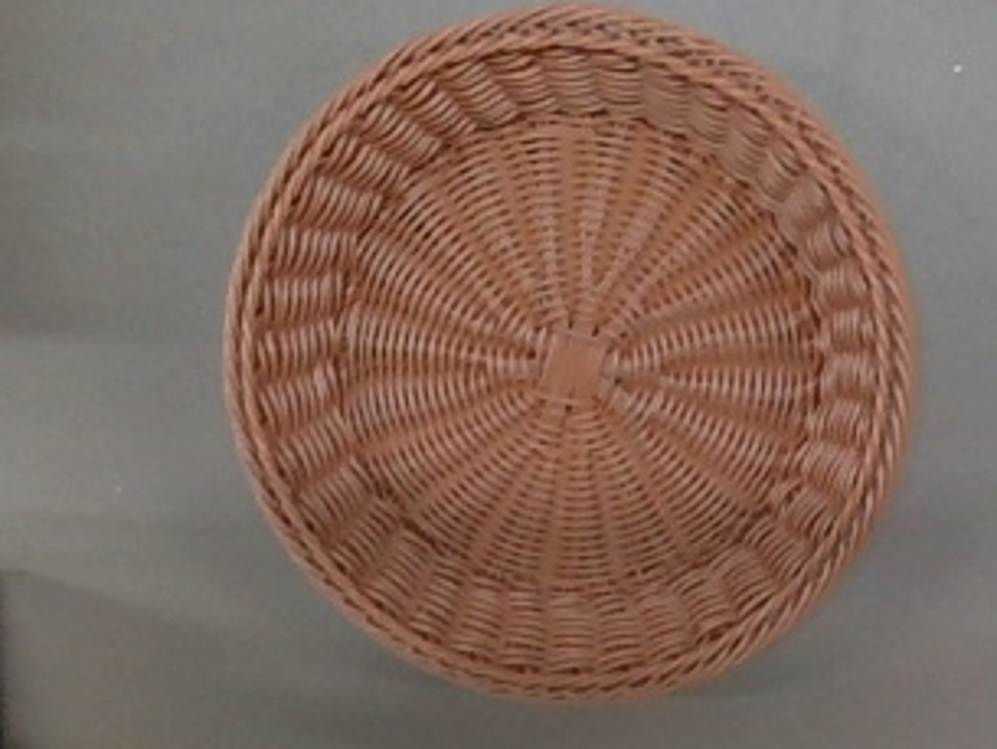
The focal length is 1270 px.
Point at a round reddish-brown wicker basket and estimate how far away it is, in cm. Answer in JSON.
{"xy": [573, 299], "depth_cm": 56.9}
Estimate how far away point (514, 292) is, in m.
0.569
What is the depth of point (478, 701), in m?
0.634
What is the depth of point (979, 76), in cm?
55.4
